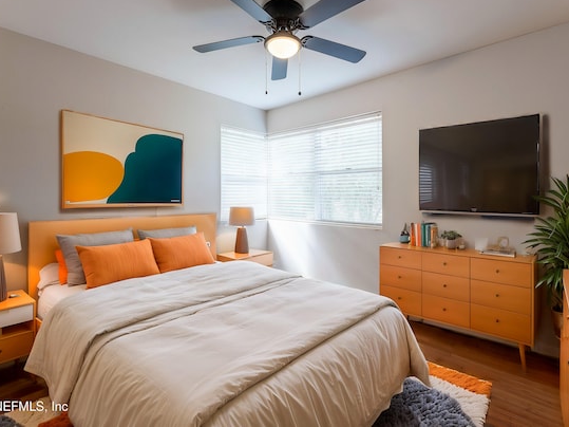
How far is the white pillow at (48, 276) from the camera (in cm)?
259.4
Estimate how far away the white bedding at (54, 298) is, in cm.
239.5
